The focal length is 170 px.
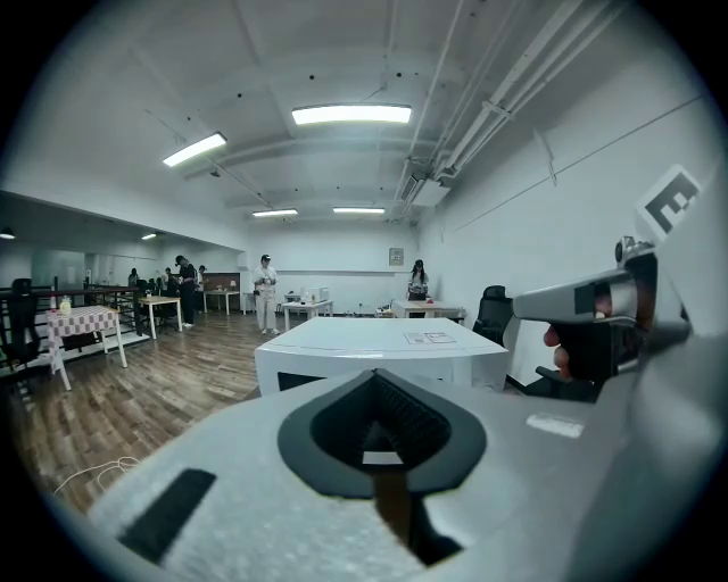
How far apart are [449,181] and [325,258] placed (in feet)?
12.511

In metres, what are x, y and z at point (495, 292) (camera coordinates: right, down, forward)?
(1.431, 0.046, 1.680)

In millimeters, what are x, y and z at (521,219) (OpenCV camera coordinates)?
(1667, -751, 1425)

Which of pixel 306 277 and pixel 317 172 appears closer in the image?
pixel 317 172

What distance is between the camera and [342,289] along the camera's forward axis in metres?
5.139

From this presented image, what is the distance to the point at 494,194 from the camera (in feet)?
5.911

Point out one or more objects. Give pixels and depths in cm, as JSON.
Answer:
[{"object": "microwave", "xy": [381, 346], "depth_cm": 28.6}]

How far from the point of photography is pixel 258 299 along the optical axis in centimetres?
318.5

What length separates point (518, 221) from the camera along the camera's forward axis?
4.847 ft

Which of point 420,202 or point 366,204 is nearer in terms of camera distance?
point 420,202

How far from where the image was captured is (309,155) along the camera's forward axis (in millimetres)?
2386

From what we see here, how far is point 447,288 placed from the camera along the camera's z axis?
3248 mm

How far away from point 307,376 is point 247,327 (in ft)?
14.228

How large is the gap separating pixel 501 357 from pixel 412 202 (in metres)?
3.772

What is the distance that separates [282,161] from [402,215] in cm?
331.4

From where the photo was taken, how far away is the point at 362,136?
216.4 centimetres

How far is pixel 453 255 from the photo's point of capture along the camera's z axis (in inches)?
119.11

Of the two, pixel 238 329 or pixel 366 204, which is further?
pixel 366 204
